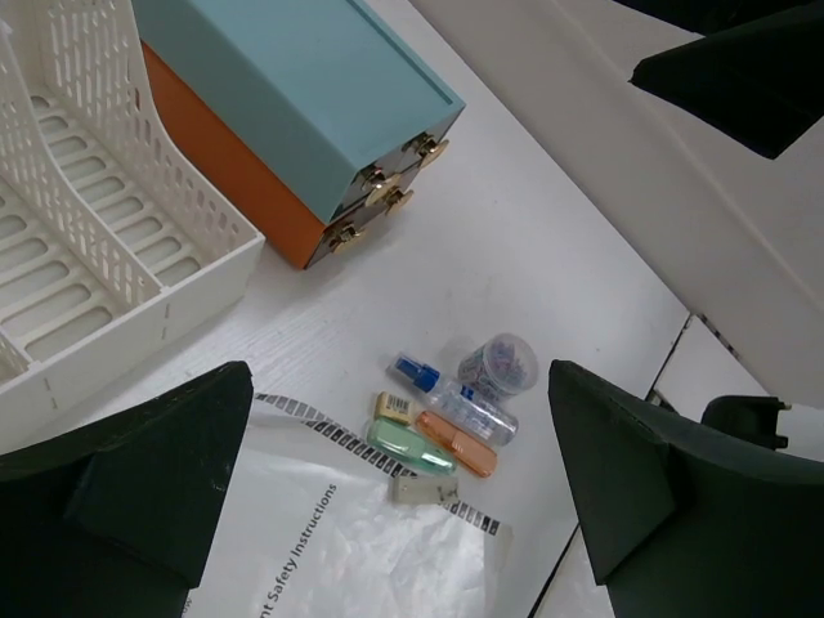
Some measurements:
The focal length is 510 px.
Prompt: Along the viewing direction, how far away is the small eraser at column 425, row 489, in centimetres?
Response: 41.2 centimetres

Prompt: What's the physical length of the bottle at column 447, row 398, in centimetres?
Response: 13.6 centimetres

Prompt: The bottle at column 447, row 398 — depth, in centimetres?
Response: 46.6 centimetres

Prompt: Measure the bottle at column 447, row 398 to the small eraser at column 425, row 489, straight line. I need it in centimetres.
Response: 8.8 centimetres

